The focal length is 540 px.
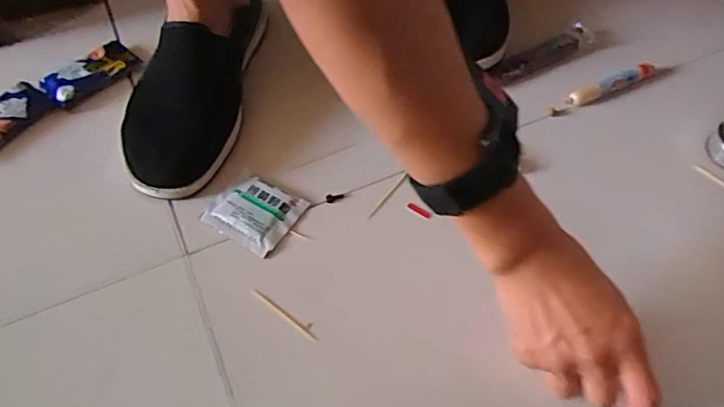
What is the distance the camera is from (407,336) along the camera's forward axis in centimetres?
41.5

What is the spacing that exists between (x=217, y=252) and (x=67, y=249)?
13.0 centimetres

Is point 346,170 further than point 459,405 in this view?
Yes

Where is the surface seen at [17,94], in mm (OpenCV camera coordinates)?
(-300, -95, 479)

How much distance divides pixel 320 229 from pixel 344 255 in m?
0.028

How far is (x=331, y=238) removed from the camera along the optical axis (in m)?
0.430

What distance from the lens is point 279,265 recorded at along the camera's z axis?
417mm

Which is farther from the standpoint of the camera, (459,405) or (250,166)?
(250,166)

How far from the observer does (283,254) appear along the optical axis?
41.8 centimetres

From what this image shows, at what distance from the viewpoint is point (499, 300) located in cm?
40.6

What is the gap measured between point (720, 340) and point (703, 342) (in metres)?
0.014

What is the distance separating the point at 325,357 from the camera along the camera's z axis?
0.412 meters

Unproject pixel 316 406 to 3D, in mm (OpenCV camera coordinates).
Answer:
(-34, 150, 401)

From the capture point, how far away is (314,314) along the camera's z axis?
41.6 centimetres

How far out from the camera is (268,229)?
0.421 metres

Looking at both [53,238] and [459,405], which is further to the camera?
[53,238]

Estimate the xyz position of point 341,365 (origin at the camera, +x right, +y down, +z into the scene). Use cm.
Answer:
(-1.6, 12.2, 41.1)

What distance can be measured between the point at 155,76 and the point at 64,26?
16.7 centimetres

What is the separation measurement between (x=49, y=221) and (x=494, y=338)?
36.5 centimetres

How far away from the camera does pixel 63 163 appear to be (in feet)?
1.545

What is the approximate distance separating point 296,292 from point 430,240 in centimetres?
11.2
